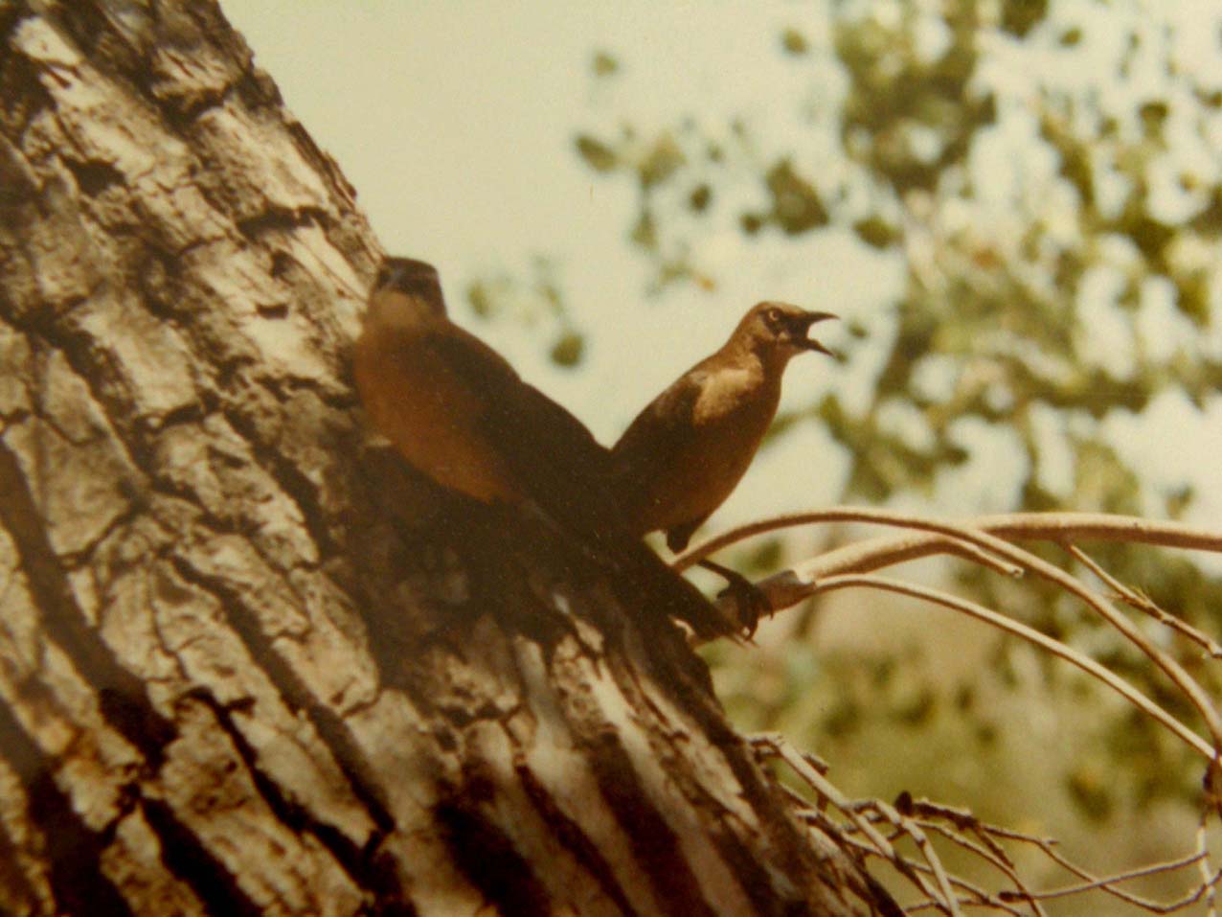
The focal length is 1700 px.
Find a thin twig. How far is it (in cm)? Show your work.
Pixel: (1030, 637)
Opposite edges: (825, 579), (1210, 747)
Size in the image = √((1210 − 825)² + (747 − 579)²) = 420 px
Real size ≈ 23.0 cm
Distance = focal length × real size ÷ size in the image = 1700 × 23.0 ÷ 420 = 93.1 cm
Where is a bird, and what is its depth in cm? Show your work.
Pixel: (500, 433)
Opposite edges: (368, 312), (735, 634)
Size in the image = √((735 − 368)² + (634 − 312)²) = 488 px
Real size ≈ 25.7 cm
Distance = focal length × real size ÷ size in the image = 1700 × 25.7 ÷ 488 = 89.5 cm
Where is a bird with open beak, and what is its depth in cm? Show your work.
Pixel: (710, 426)
Opposite edges: (637, 532), (791, 307)
Size in the image = √((791 − 637)² + (532 − 307)²) = 273 px
Real size ≈ 18.2 cm
Distance = focal length × real size ÷ size in the image = 1700 × 18.2 ÷ 273 = 113.3 cm
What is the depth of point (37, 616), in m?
0.775
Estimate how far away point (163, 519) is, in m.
0.802
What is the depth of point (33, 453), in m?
0.799
